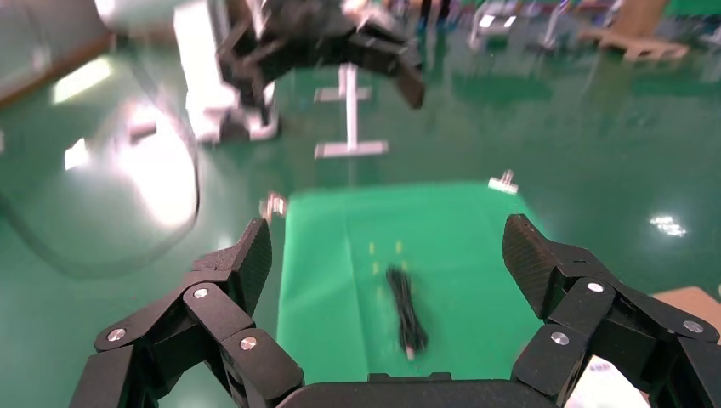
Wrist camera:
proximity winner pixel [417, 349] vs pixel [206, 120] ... Pixel [417, 349]
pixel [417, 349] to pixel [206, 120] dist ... 1.162 metres
